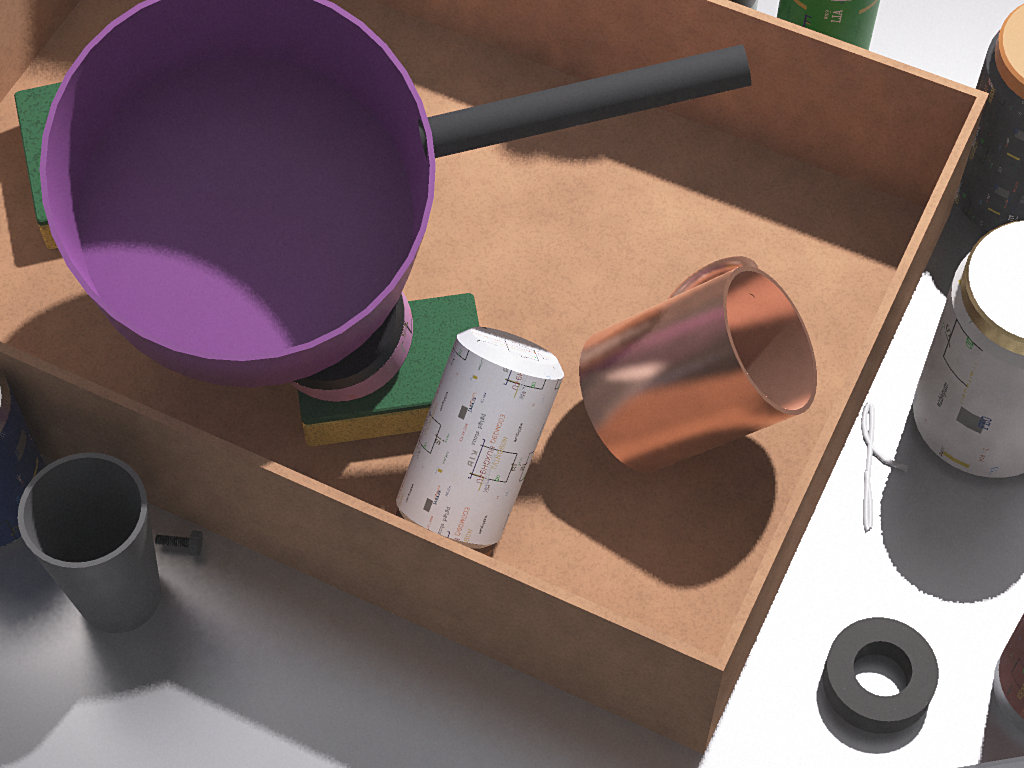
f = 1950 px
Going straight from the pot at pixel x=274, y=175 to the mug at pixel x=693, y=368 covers 263 millimetres.
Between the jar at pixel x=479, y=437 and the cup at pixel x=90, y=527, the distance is 226 millimetres.
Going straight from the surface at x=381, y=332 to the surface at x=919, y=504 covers 329 millimetres.
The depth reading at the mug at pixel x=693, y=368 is 1055 millimetres.
